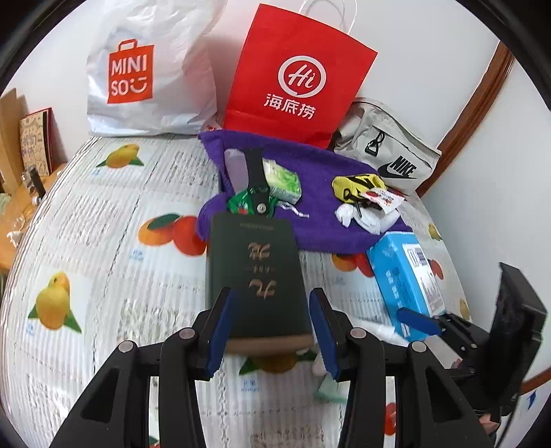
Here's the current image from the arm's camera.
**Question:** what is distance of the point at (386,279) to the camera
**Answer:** 0.264 metres

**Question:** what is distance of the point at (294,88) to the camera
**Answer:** 0.306 metres

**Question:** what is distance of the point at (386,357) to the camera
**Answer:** 0.066 metres

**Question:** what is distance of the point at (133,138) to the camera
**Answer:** 0.283 metres

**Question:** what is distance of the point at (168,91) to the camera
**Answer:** 0.222 metres

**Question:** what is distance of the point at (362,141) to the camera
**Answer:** 0.411 metres

